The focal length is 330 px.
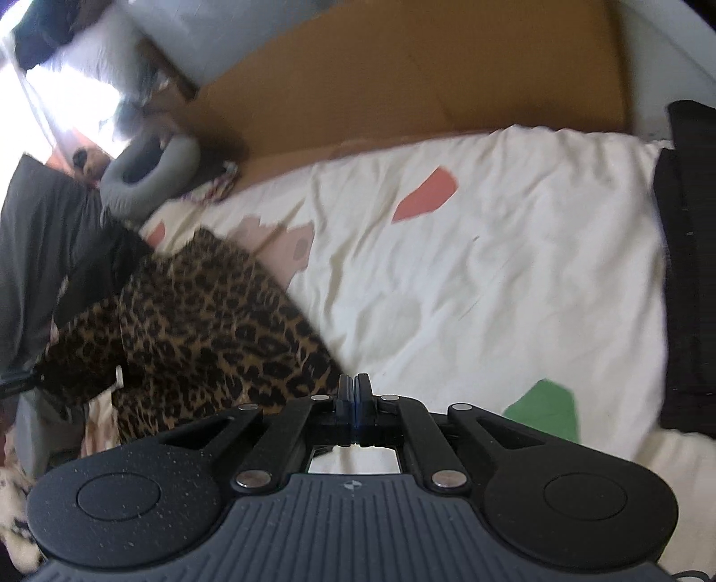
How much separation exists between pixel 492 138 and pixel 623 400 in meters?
0.303

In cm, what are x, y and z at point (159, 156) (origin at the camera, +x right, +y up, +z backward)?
(-51.5, 37.9, -71.4)

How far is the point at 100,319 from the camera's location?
0.356 meters

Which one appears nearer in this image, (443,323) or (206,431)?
(206,431)

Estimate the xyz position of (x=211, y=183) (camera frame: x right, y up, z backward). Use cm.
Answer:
(-32.1, 26.2, -67.3)

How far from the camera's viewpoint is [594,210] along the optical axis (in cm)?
21.5

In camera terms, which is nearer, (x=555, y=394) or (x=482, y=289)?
(x=555, y=394)

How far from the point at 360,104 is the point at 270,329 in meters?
0.364

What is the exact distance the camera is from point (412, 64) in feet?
1.075

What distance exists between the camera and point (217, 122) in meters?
0.665

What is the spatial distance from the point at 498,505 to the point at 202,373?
312 millimetres

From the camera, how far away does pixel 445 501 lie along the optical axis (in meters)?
0.046

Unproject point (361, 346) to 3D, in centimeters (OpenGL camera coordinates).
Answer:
(0.8, -4.0, -27.3)

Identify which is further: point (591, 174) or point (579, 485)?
point (591, 174)

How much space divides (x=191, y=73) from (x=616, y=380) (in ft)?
2.958

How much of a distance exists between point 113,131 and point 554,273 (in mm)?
1056

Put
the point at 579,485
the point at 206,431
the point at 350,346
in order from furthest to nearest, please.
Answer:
1. the point at 350,346
2. the point at 206,431
3. the point at 579,485

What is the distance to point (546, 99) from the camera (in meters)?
0.276

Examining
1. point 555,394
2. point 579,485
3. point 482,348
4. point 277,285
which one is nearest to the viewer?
point 579,485

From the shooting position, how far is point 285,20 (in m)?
0.384

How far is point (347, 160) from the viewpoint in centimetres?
45.4

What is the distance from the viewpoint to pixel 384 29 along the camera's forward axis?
29.4 centimetres

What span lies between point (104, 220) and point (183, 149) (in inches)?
10.54
